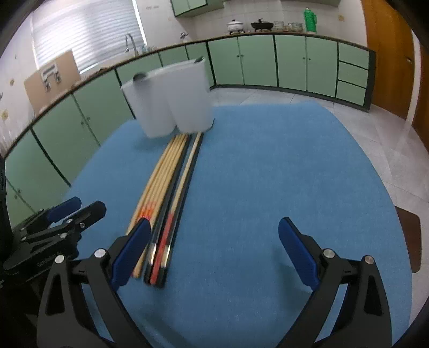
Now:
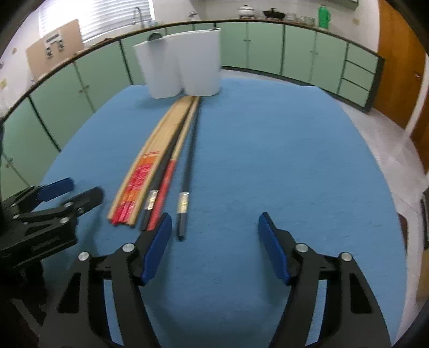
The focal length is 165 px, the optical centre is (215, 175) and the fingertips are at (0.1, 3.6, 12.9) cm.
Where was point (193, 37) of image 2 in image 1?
[178, 74]
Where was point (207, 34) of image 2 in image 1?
[191, 68]
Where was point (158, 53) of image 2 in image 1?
[145, 94]
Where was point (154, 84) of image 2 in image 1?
[147, 124]
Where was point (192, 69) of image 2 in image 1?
[182, 107]
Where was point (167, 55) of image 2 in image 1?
[155, 95]
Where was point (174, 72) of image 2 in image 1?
[166, 110]
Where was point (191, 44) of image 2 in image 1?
[177, 81]
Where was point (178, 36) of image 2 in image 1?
[163, 74]
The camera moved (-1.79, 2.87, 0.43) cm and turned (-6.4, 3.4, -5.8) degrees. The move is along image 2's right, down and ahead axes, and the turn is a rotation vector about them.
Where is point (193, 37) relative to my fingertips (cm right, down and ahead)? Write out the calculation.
In image 1: (178, 74)
Lens distortion: large, but it has little effect on this depth
With the camera's turn undone = (178, 74) rotated by (6.4, -3.4, 5.8) degrees = (177, 41)
Parallax in x = 177 - 193 = -16 px
Pixels from centre = 177 - 215 = -38 px
Depth = (focal length * move right - pixels from centre * move ahead) / parallax = (165 * (-1.79) - (-38) * 0.43) / (-16) = (-295.35 - (-16.34)) / (-16) = -279.01 / (-16) = 17.4 cm
Right of the camera ~ -3.1 cm
Down from the camera ~ -19.9 cm
From the fingertips = (right, down, depth) - fingertips = (-3.1, -19.9, 17.4) - (0.1, 3.6, 12.9) = (-3.2, -23.5, 4.5) cm
Between the fingers? no
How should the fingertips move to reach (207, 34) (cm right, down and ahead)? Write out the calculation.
In image 1: (191, 68)
Lens distortion: large, but it has little effect on this depth
With the camera's turn undone = (191, 68) rotated by (6.4, -3.4, 5.8) degrees = (191, 36)
Parallax in x = 191 - 207 = -16 px
Pixels from centre = 191 - 215 = -24 px
Depth = (focal length * move right - pixels from centre * move ahead) / parallax = (165 * (-1.79) - (-24) * 0.43) / (-16) = (-295.35 - (-10.32)) / (-16) = -285.03 / (-16) = 17.8 cm
Right of the camera ~ -1.1 cm
Down from the camera ~ -21.2 cm
From the fingertips = (right, down, depth) - fingertips = (-1.1, -21.2, 17.8) - (0.1, 3.6, 12.9) = (-1.2, -24.8, 4.9) cm
Between the fingers? no
